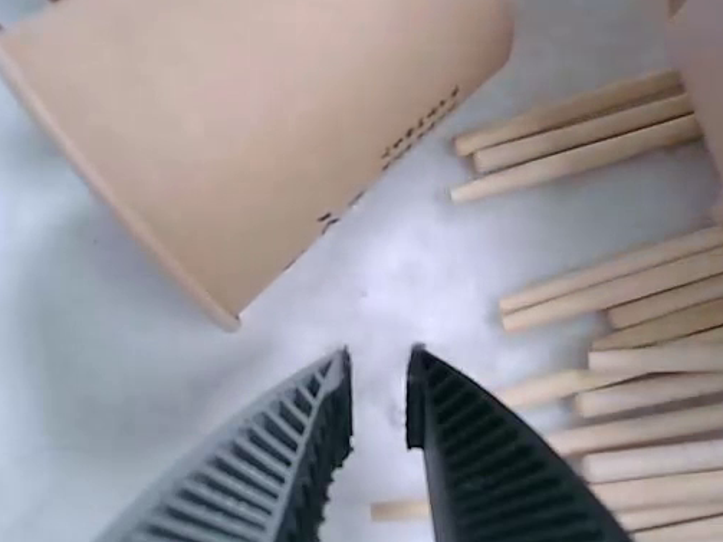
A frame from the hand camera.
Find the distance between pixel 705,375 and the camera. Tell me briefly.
Depth: 15.4 centimeters.
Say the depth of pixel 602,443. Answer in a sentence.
It's about 15.5 centimeters away.
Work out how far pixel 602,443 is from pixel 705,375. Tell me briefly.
Close to 2.9 centimeters.
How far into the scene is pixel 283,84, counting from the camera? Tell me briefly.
Looks like 12.1 centimeters.
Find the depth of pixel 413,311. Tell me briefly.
Maybe 17.0 centimeters.
